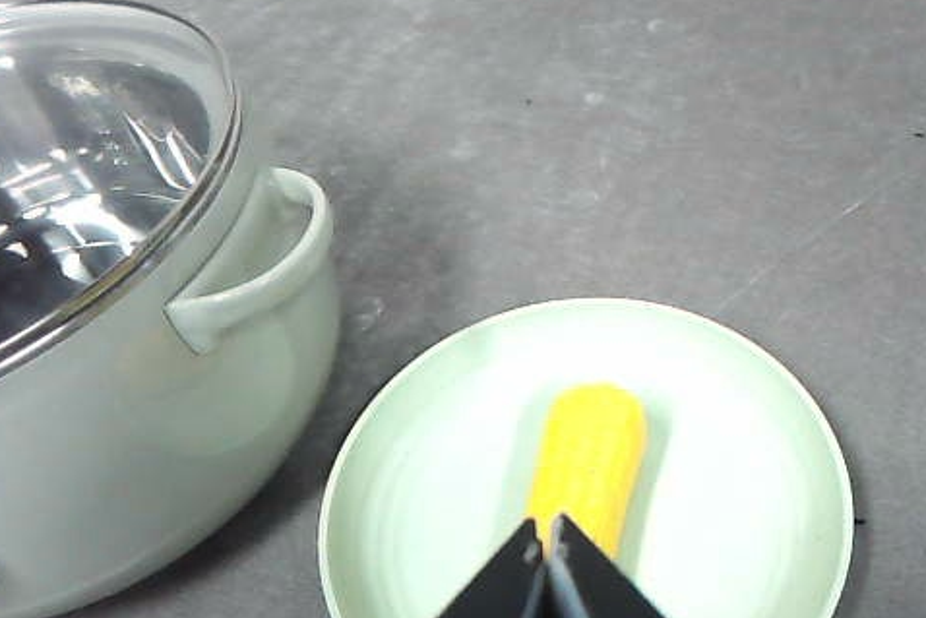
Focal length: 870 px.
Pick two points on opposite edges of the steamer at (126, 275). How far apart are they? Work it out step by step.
Physical size ≈ 24.5 cm
Opposite edges: (126, 2), (126, 586)
Apparent size = 586 - 2 = 584 px
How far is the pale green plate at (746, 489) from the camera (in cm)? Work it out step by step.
Physical size ≈ 20.0 cm
Opposite edges: (329, 477), (853, 505)
Apparent size = sqrt((853 - 329)^2 + (505 - 477)^2) = 525 px
Distance from the camera = focal length * physical size / apparent size = 870 * 20.0 / 525 = 33.1 cm
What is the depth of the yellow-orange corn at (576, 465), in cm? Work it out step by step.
Physical size ≈ 3.7 cm
Opposite edges: (539, 458), (634, 478)
Apparent size = sqrt((634 - 539)^2 + (478 - 458)^2) = 97 px
Distance from the camera = focal length * physical size / apparent size = 870 * 3.7 / 97 = 33.2 cm
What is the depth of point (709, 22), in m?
0.573
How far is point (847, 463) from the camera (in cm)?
35.7
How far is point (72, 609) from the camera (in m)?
0.328
